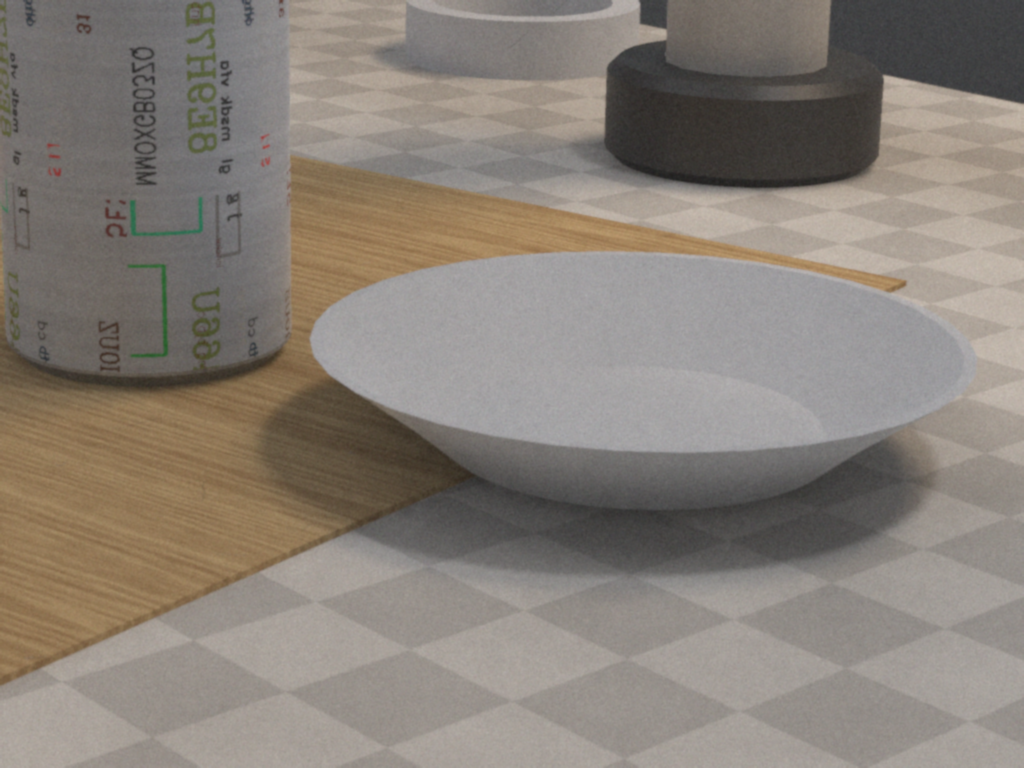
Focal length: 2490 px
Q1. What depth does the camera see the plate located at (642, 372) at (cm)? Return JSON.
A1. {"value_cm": 63.0}

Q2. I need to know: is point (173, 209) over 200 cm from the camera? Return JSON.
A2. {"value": false}

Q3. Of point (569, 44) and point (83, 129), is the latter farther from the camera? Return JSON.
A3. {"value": false}

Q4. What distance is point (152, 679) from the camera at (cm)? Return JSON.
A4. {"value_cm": 46.7}

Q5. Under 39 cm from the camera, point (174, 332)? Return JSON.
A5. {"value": false}

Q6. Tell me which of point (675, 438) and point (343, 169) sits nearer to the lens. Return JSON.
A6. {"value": "point (675, 438)"}

